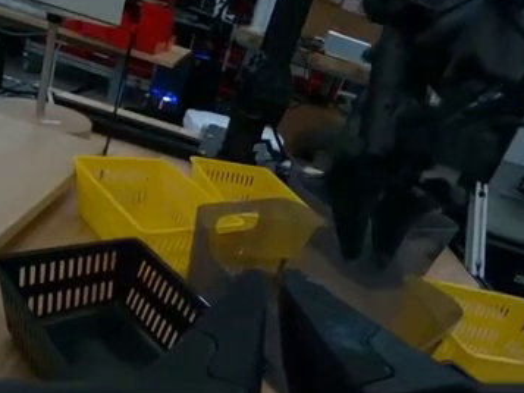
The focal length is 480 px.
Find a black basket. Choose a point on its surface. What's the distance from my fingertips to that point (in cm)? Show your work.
Where the fingertips would meet: at (278, 293), depth ≈ 11.0 cm
Black basket: at (91, 295), depth ≈ 37.6 cm
Ahead = object depth - fingertip depth = 37.6 - 11.0 = 26.6 cm
Right of the fingertips ≈ -12.3 cm
Down from the fingertips ≈ 4.8 cm
Total distance = √(ahead² + right² + down²) = √(26.6² + (-12.3)² + 4.8²) = 29.7 cm
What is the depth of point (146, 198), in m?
0.550
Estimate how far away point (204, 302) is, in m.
0.342
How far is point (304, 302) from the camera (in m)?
0.086
